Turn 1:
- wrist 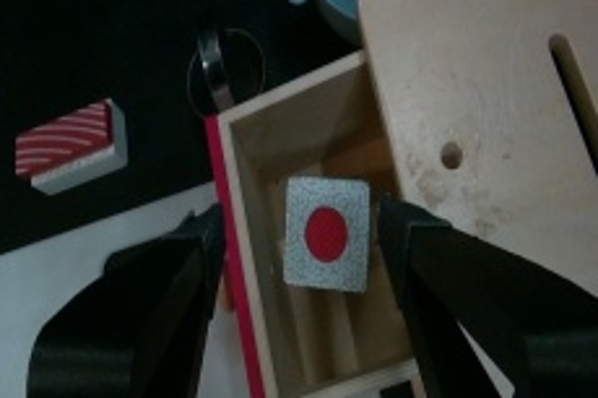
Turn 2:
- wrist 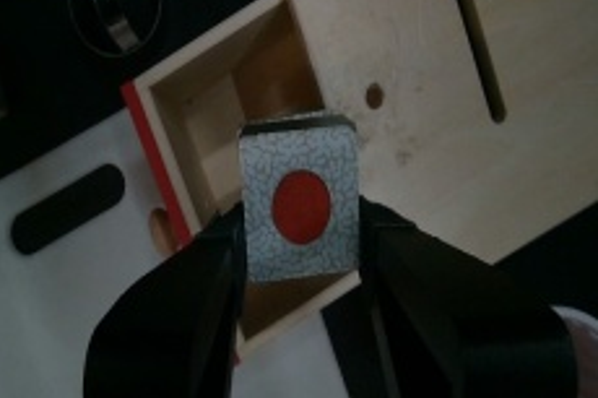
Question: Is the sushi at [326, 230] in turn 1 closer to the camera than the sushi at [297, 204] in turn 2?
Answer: no

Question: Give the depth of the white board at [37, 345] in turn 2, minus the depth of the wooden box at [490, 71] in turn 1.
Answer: 0.106 m

